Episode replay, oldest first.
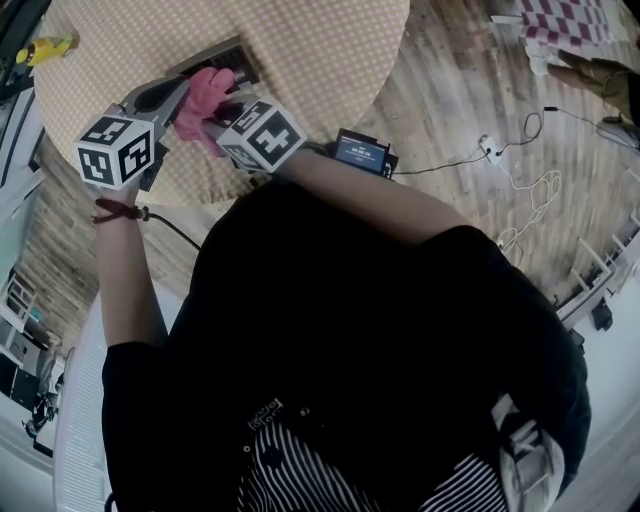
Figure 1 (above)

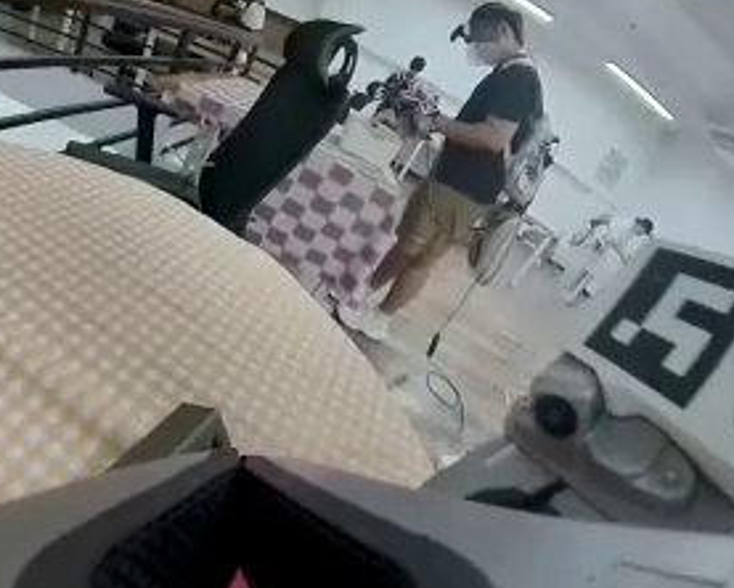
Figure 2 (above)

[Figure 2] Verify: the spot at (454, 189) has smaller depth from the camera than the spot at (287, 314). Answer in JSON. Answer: {"result": false}
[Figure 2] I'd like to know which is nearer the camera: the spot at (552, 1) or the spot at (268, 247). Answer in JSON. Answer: {"result": "spot at (268, 247)"}
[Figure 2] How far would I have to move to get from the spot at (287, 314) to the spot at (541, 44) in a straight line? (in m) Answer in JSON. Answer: {"result_m": 7.41}
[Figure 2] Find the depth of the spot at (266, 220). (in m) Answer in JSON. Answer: {"result_m": 1.60}
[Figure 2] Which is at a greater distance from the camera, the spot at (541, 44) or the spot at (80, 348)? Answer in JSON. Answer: {"result": "spot at (541, 44)"}
